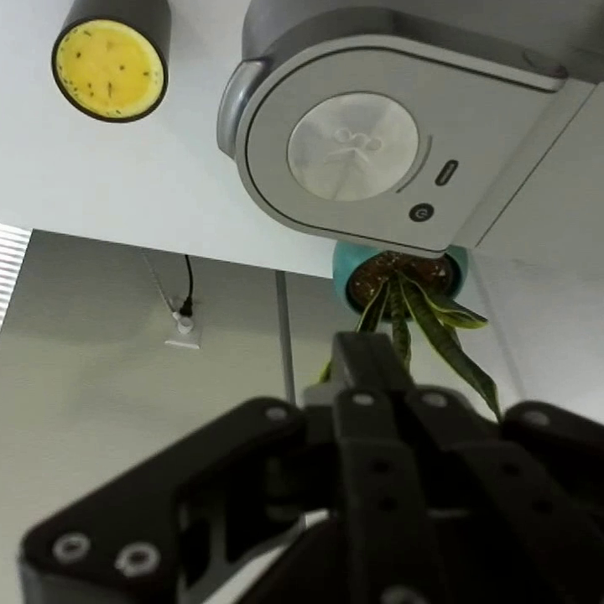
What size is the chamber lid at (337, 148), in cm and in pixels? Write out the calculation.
Real span: about 6.2 cm
Endpoints: (287, 156), (418, 137)
Span in pixels = sqrt((418 - 287)^2 + (156 - 137)^2) = 132 px
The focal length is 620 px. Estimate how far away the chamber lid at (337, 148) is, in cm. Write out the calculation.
Depth = focal length * real span / span in pixels = 620 * 6.2 / 132 = 29.1 cm
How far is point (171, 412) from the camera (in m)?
1.120
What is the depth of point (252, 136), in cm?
29.4
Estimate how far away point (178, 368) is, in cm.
116.4
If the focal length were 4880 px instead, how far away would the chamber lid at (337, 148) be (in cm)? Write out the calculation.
Depth = focal length * real span / span in pixels = 4880 * 6.2 / 132 = 229.2 cm
